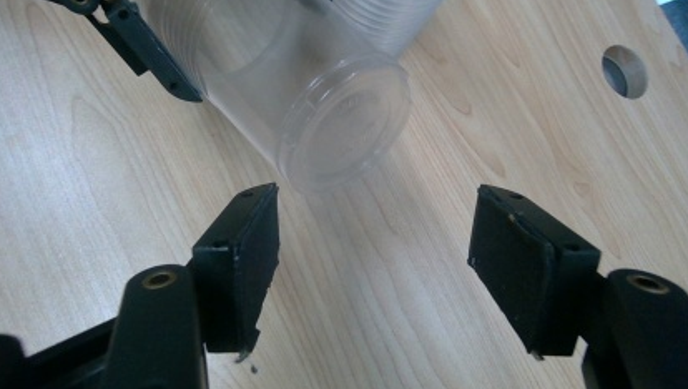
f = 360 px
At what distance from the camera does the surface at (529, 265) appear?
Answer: 7.6 centimeters or so.
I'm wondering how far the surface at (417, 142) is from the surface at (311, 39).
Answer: Just about 14.7 centimeters.
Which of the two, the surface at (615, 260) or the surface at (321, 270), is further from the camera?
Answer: The surface at (615, 260) is deeper.
